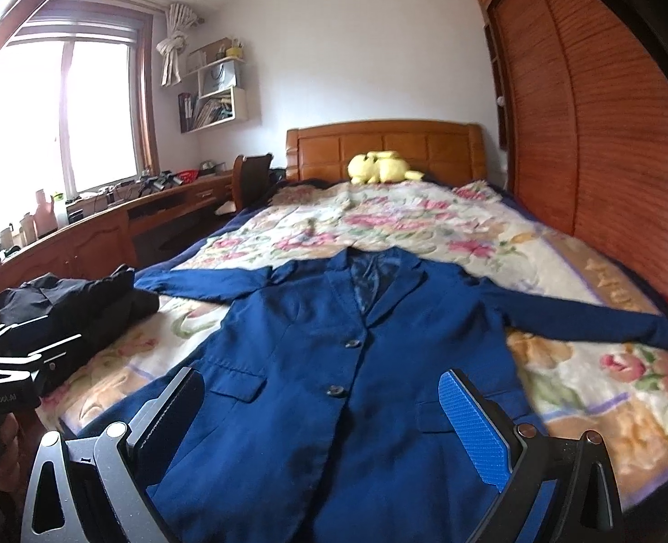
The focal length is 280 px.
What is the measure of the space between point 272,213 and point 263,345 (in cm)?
108.9

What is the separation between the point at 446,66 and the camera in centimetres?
151.1

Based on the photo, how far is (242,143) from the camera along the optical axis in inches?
81.97

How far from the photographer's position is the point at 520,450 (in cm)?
5.3

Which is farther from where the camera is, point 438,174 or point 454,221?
point 438,174

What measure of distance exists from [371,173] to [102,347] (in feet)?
5.242

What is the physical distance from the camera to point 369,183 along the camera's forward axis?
166.0 centimetres

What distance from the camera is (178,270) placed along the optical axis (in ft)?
2.375

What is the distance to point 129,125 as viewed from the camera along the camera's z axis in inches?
56.69

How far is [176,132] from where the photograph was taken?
1.812 m

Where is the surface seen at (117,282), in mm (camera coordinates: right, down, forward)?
(-443, 14, 447)

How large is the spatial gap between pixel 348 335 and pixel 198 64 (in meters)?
2.509

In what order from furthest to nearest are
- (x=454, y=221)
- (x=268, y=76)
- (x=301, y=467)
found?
(x=268, y=76)
(x=454, y=221)
(x=301, y=467)

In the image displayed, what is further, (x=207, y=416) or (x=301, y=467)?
(x=207, y=416)

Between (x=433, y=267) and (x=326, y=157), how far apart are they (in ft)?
5.133

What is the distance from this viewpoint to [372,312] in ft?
1.560

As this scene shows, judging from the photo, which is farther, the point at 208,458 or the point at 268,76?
the point at 268,76

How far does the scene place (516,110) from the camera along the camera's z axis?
115.7 centimetres

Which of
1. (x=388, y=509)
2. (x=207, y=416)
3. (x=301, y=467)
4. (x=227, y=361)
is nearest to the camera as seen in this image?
(x=388, y=509)

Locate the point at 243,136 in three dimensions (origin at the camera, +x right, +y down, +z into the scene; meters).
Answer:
(-0.740, -1.135, 2.055)

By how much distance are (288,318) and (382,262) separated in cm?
29.0

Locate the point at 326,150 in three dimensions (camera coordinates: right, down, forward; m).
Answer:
(-0.044, -0.873, 1.891)

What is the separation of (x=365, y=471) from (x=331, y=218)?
3.450 ft
